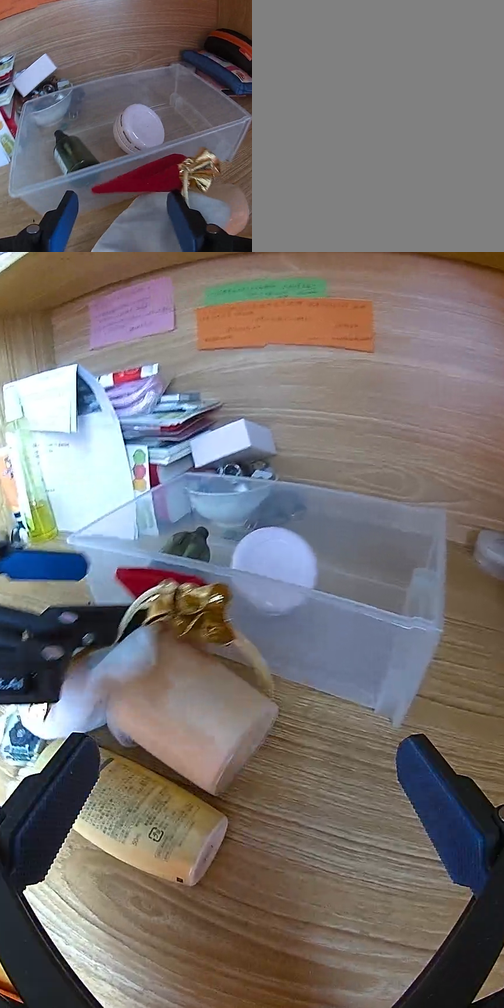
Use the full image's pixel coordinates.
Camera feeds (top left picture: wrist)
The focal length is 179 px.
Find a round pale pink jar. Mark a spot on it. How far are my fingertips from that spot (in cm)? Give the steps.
Where the fingertips would meet: pixel (122, 195), depth ≈ 13.1 cm
Round pale pink jar: pixel (139, 129), depth ≈ 19.2 cm
Ahead = object depth - fingertip depth = 19.2 - 13.1 = 6.1 cm
Right of the fingertips ≈ 1.8 cm
Down from the fingertips ≈ -5.6 cm
Distance = sqrt(ahead^2 + right^2 + down^2) = sqrt(6.1^2 + 1.8^2 + (-5.6)^2) = 8.5 cm
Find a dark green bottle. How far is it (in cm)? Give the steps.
Pixel: (72, 154)
Edge pixels: (57, 163), (82, 142)
Size in the image = sqrt((82 - 57)^2 + (163 - 142)^2) = 33 px
Physical size ≈ 3.9 cm
Depth = focal length * physical size / size in the image = 179 * 3.9 / 33 = 21.2 cm
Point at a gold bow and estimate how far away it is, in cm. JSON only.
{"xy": [200, 171], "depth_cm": 11.4}
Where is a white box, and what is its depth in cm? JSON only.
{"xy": [34, 74], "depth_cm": 23.7}
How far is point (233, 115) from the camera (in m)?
0.185
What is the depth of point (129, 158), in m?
0.140
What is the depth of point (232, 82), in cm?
27.9
